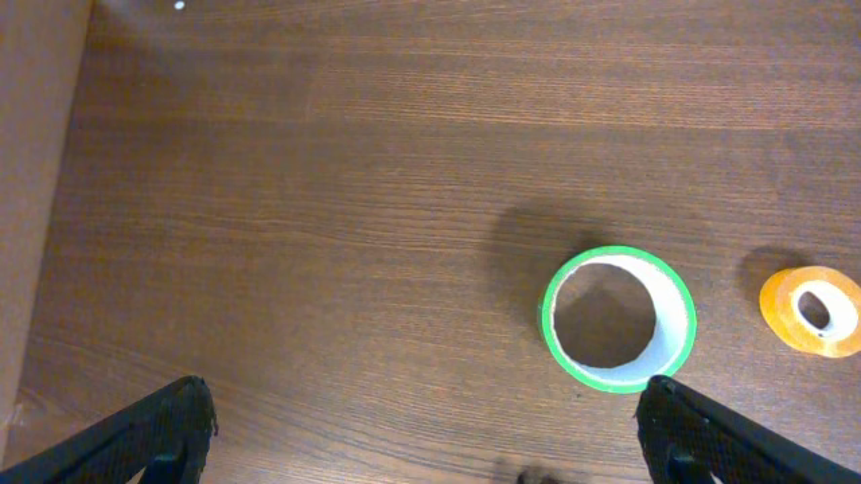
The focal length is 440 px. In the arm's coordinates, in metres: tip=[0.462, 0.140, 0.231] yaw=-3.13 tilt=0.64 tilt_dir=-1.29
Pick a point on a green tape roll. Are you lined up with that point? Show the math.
Green tape roll: pixel (662, 358)
Spot straight below the gripper: (490, 338)
Offset right in the image ≈ 0.108 m
Offset up in the image ≈ -0.008 m
Image right, in the arm's axes = (cos(yaw), sin(yaw)) = (cos(-3.13), sin(-3.13)) = (-1.000, -0.012)
Image up, in the arm's axes = (-sin(yaw), cos(yaw)) = (0.012, -1.000)
Move = offset right × image right + offset up × image up = 0.108 × (-1.000, -0.012) + (-0.008) × (0.012, -1.000) = (-0.108, 0.007) m
Goal = tip + move = (0.462, 0.140) + (-0.108, 0.007) = (0.354, 0.147) m
Length of the move = √((-0.108)² + 0.007²) = 0.108 m
Lined up (within 0.02 m)? 0.108 ≥ 0.02, so no
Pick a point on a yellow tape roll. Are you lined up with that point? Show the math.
Yellow tape roll: pixel (832, 342)
Spot straight below the gripper: (490, 338)
Offset right in the image ≈ 0.214 m
Offset up in the image ≈ 0.003 m
Image right, in the arm's axes = (cos(yaw), sin(yaw)) = (cos(-3.13), sin(-3.13)) = (-1.000, -0.012)
Image up, in the arm's axes = (-sin(yaw), cos(yaw)) = (0.012, -1.000)
Move = offset right × image right + offset up × image up = 0.214 × (-1.000, -0.012) + 0.003 × (0.012, -1.000) = (-0.214, -0.006) m
Goal = tip + move = (0.462, 0.140) + (-0.214, -0.006) = (0.248, 0.134) m
Length of the move = √((-0.214)² + (-0.006)²) = 0.214 m
Lined up (within 0.02 m)? 0.214 ≥ 0.02, so no
